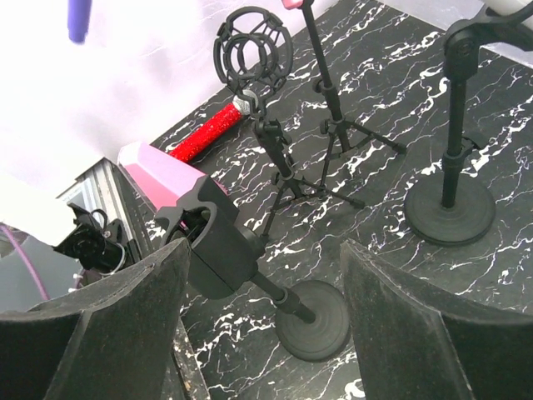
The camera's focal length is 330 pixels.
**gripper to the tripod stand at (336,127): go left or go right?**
Right.

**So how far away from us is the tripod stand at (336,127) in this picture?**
0.487 m.

